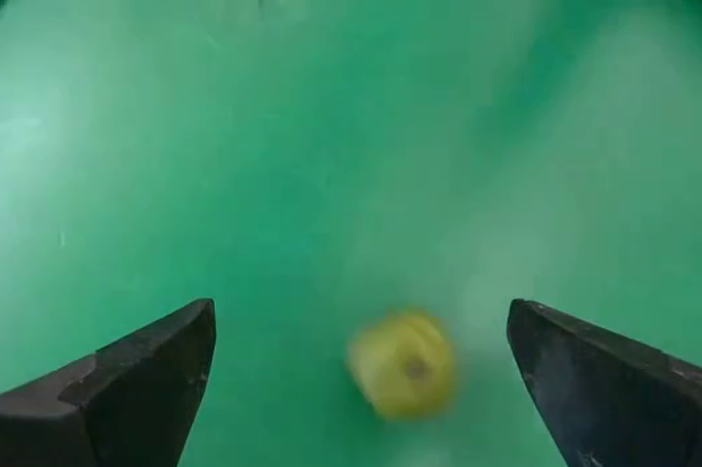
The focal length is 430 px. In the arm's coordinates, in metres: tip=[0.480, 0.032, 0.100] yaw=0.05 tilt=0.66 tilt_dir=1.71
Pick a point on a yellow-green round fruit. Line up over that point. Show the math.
Yellow-green round fruit: pixel (403, 365)
Going straight down, the gripper lands at: (362, 342)
Error right in the picture ≈ 0.016 m
Error up in the picture ≈ -0.011 m
Picture right, in the arm's axes = (cos(yaw), sin(yaw)) = (cos(0.05), sin(0.05)) = (0.999, 0.050)
Picture up, in the arm's axes = (-sin(yaw), cos(yaw)) = (-0.050, 0.999)
Move = error right × picture right + error up × picture up = 0.016 × (0.999, 0.050) + (-0.011) × (-0.050, 0.999) = (0.017, -0.010) m
Target = tip + move = (0.480, 0.032) + (0.017, -0.010) = (0.497, 0.022) m
Length of the move = √(0.017² + (-0.010)²) = 0.01972 m
Lined up before moving (within 0.02 m)? 0.01972 < 0.02, so yes
